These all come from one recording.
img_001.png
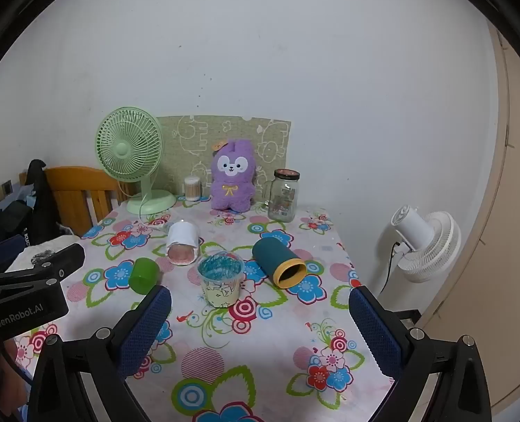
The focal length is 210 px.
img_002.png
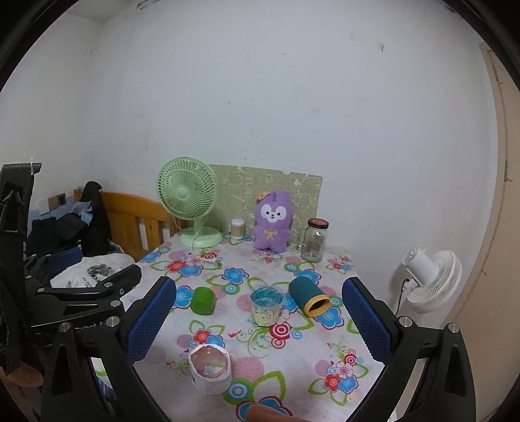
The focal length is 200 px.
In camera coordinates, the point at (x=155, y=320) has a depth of 77 millimetres.
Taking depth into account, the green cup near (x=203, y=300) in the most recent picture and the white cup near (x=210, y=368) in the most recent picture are 150 millimetres apart.
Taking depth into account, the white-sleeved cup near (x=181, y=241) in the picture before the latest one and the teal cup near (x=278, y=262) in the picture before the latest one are 189 millimetres apart.
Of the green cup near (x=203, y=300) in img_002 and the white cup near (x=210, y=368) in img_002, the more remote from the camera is the green cup.
